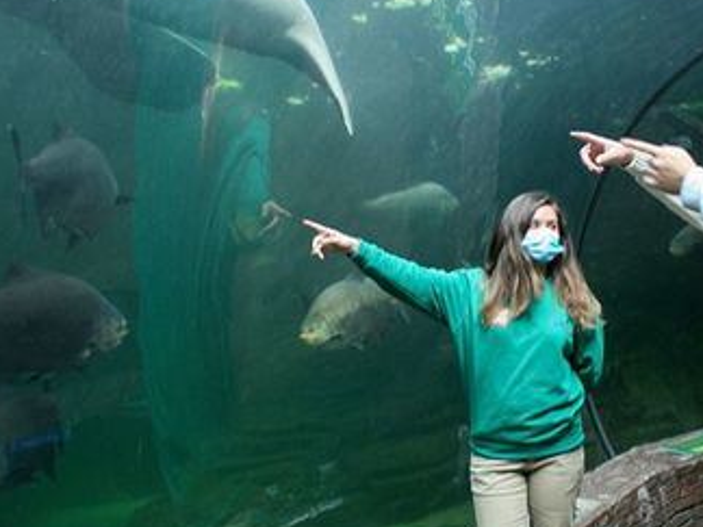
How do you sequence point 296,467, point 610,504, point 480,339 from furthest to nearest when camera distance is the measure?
point 296,467 > point 610,504 > point 480,339

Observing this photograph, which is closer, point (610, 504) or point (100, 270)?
point (610, 504)

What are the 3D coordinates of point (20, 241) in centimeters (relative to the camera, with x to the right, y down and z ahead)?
(-203, -13, 643)

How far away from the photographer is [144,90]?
278 inches

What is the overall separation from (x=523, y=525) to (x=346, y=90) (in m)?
5.58

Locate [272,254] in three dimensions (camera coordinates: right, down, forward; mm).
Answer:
(-605, -69, 8048)

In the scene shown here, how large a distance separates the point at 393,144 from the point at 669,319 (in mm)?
5225

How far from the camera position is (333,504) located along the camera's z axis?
8.78m

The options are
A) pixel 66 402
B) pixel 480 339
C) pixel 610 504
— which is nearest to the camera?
pixel 480 339

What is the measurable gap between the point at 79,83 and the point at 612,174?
5402 mm

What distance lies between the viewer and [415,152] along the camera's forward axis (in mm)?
9130

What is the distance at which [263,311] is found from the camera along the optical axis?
8.01 m

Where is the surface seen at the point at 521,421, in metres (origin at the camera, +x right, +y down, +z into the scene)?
(0.52, 0.48, 3.29)

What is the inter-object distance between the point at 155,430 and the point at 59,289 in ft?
7.67

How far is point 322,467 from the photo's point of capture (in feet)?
29.3

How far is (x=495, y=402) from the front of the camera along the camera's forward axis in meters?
3.31

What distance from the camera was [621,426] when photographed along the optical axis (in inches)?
461

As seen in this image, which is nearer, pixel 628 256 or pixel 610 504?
pixel 610 504

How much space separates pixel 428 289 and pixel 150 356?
4.03 m

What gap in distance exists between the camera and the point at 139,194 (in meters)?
7.26

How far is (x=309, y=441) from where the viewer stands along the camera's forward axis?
887 cm

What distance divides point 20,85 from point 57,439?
245 centimetres

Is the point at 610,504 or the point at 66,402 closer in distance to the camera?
the point at 610,504
